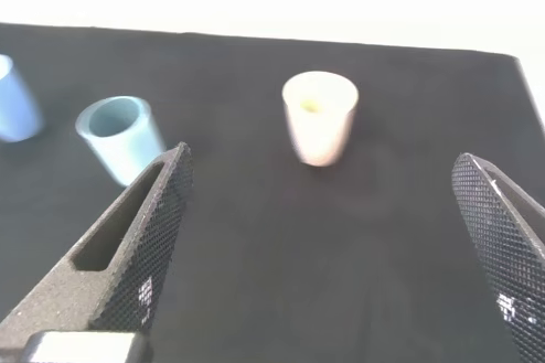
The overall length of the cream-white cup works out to 11.7 cm.
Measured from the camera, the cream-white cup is 39.4 cm away.
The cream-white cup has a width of 8.0 cm.
